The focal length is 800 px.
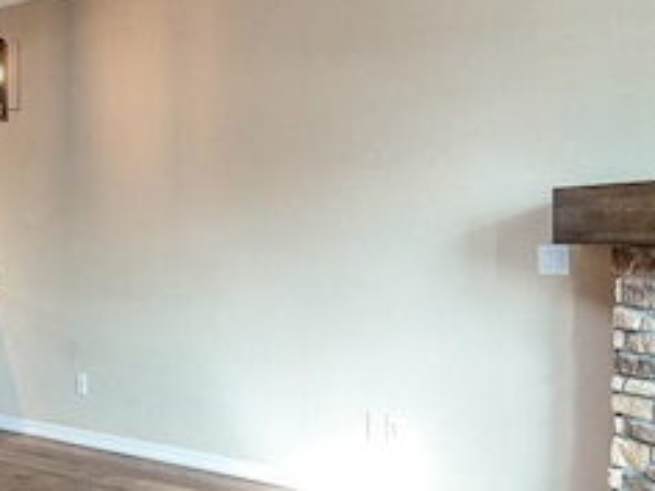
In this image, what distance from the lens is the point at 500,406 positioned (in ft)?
11.5

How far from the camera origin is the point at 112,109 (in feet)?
15.2

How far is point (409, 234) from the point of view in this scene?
12.2 ft

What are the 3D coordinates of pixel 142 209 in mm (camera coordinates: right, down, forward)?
(-1074, -200, 4512)

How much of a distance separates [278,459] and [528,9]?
2.38 m

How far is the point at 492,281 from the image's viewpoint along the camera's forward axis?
11.5 ft

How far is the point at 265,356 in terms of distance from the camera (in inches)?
162

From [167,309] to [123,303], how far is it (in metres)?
0.34

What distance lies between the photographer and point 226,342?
4.22 meters

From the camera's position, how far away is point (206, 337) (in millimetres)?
4288

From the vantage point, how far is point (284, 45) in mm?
4061

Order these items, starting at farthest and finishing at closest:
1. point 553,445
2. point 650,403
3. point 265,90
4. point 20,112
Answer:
point 20,112
point 265,90
point 553,445
point 650,403

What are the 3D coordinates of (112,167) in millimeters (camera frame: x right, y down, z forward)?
(-1283, -450, 4630)

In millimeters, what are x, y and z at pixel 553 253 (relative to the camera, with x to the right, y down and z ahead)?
(889, 44, 3397)

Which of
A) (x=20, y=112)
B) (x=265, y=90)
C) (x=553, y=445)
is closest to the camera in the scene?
(x=553, y=445)

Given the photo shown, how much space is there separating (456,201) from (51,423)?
291 centimetres

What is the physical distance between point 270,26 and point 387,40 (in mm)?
657

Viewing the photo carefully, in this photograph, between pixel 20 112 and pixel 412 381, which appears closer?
pixel 412 381

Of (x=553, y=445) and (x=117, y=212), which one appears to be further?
(x=117, y=212)

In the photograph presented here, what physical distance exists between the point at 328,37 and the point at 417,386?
170 cm

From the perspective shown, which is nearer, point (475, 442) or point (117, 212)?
point (475, 442)

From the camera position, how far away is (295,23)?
403 centimetres

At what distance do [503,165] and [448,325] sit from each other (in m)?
0.73
